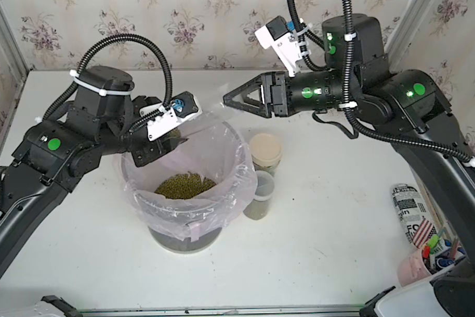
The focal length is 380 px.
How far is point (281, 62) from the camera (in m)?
0.553
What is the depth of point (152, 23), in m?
1.150
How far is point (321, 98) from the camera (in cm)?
53.9
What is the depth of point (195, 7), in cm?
111.2
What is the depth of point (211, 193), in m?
0.699
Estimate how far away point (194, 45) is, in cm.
120.7
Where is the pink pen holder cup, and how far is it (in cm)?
(413, 265), 76.2 cm
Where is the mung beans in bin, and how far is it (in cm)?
(182, 186), 93.3 cm
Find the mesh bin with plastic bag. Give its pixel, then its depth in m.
(186, 198), 0.661 m
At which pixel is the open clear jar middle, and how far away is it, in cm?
(258, 209), 92.1 cm
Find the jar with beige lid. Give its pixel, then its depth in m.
(266, 154), 0.856 m
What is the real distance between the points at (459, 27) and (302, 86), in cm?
68.4
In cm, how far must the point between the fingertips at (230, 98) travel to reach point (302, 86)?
12.2
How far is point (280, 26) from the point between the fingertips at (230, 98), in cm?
13.7
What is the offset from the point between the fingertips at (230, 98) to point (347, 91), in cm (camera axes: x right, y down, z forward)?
13.4, -0.5, -13.7
